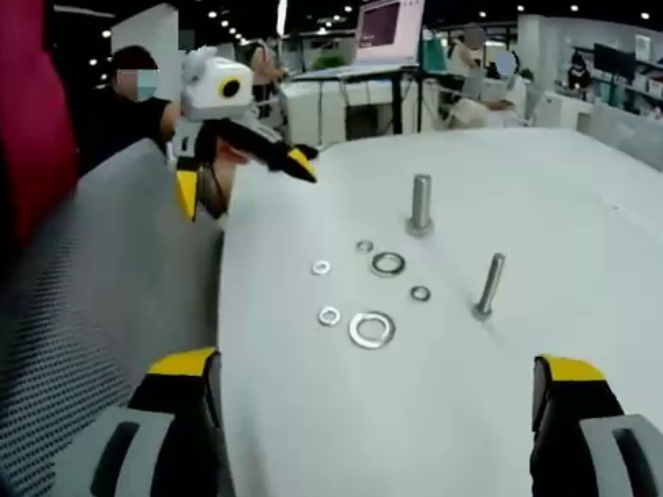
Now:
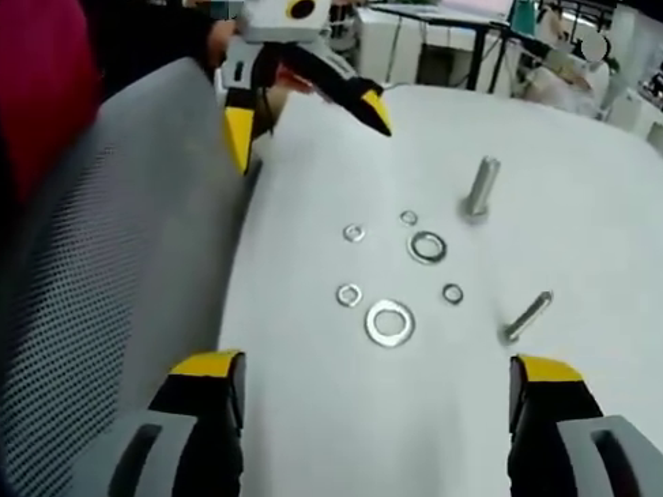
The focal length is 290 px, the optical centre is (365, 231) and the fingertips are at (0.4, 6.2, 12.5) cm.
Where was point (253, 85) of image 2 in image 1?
[197, 154]
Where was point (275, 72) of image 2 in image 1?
[216, 148]
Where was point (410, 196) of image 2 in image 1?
[360, 229]
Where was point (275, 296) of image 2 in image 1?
[262, 331]
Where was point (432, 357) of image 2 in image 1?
[418, 348]
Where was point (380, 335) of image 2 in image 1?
[365, 341]
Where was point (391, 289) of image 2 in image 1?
[364, 303]
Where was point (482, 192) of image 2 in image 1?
[423, 207]
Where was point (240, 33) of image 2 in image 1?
[185, 114]
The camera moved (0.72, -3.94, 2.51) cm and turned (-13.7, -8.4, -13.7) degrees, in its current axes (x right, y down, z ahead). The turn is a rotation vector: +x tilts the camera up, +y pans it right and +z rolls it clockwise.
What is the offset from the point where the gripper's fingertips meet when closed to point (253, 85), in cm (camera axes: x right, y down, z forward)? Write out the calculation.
In image 1: (197, 154)
Lens distortion: too large to triangulate
Depth by eye ≈ 18.5 cm
Right of the camera ≈ -8.3 cm
Down from the camera ≈ -11.0 cm
From the fingertips = (right, down, depth) - fingertips = (-8.3, -11.0, 18.5) - (0.4, 6.2, 12.5) = (-8.7, -17.2, 6.0) cm
Between the fingers? no
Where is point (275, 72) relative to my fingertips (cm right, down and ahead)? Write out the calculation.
In image 1: (216, 148)
Lens distortion: too large to triangulate
Depth by eye ≈ 23.7 cm
Right of the camera ≈ -8.5 cm
Down from the camera ≈ -15.2 cm
From the fingertips = (right, down, depth) - fingertips = (-8.5, -15.2, 23.7) - (0.4, 6.2, 12.5) = (-8.9, -21.4, 11.2) cm
Between the fingers? no
